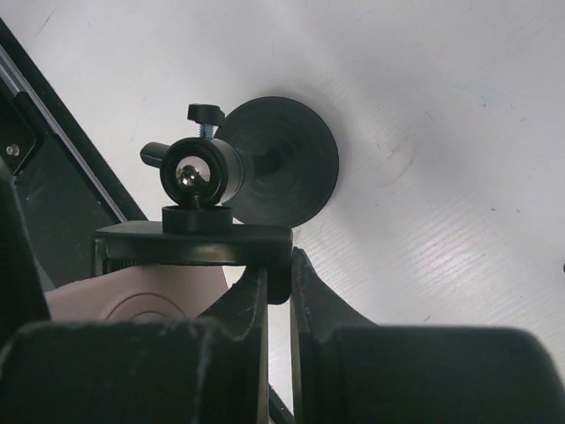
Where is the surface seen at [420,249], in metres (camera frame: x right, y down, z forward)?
(0.111, 0.026, 0.279)

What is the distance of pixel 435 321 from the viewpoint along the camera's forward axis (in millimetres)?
283

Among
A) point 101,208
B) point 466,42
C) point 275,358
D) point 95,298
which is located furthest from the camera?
point 101,208

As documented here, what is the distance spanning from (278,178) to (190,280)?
0.172 meters

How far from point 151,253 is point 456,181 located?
231mm

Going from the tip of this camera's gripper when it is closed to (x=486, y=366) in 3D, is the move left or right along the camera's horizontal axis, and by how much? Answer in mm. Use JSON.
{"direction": "right", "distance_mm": 20}

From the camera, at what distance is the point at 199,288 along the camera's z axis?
5.79 inches

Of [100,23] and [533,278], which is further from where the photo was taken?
[100,23]

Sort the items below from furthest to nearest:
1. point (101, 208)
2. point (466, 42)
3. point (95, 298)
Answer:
point (101, 208) > point (466, 42) > point (95, 298)

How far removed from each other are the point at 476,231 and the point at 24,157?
1.569ft

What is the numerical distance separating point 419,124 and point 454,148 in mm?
32

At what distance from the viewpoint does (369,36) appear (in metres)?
0.268

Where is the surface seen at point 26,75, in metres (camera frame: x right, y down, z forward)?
(-0.295, -0.163, 0.392)

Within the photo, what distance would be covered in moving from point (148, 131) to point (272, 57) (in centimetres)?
14.6

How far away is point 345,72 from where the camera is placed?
10.94 inches

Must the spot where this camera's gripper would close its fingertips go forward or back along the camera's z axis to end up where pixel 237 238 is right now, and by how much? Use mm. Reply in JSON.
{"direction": "back", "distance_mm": 24}

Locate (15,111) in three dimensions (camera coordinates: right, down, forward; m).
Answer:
(-0.307, -0.121, 0.391)

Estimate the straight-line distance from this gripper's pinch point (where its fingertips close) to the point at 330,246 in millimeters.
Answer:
159

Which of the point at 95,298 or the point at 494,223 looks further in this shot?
the point at 494,223

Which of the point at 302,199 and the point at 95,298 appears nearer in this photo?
the point at 95,298

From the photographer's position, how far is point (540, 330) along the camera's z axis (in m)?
0.258

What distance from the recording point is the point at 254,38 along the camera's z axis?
0.977 feet

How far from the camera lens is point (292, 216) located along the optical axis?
300mm

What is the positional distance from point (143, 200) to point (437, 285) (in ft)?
0.963

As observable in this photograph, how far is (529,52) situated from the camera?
237 millimetres

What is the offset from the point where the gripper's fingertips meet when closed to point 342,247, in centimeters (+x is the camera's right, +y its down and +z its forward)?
(5.3, 0.9, 14.9)

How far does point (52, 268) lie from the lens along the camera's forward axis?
41.5 centimetres
